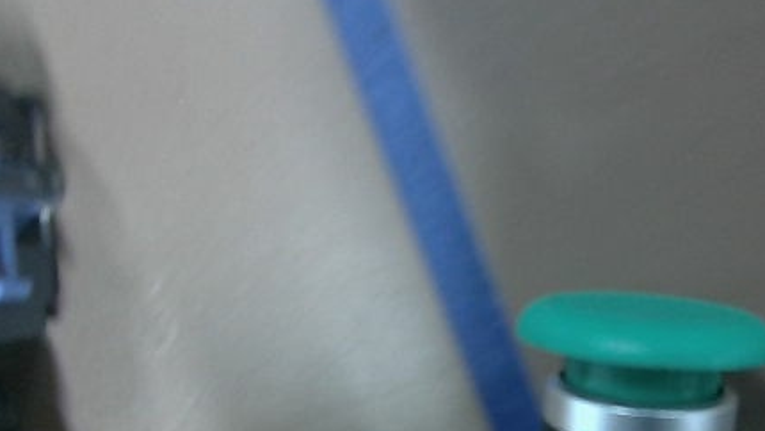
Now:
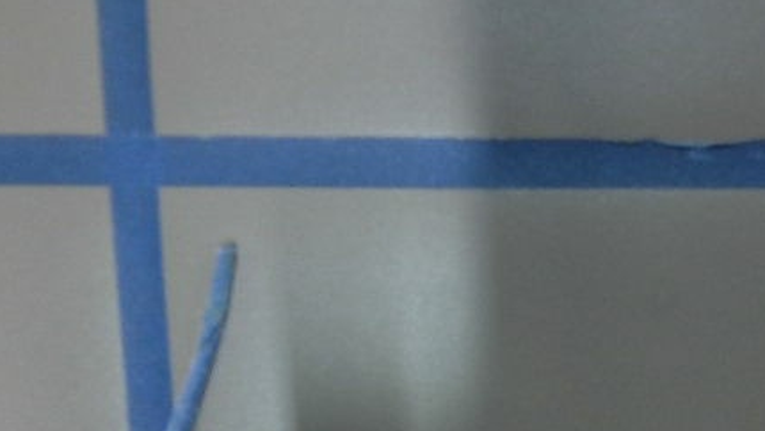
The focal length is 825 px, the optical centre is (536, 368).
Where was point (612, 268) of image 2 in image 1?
out of view
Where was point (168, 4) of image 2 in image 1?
out of view
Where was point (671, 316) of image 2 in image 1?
out of view
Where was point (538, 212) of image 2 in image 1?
out of view
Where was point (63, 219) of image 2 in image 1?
out of view
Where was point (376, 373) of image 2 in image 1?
out of view
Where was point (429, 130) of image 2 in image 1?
out of view
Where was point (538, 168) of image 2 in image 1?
out of view
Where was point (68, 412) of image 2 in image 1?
out of view
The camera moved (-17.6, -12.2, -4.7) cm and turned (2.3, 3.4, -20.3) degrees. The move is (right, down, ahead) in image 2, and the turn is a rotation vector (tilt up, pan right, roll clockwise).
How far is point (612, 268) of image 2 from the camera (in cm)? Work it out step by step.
Same point in image 1: out of view, so can't triangulate
Estimated depth ≈ 17.6 cm
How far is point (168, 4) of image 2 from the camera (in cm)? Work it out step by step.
Same point in image 1: out of view, so can't triangulate
Estimated depth ≈ 16.7 cm
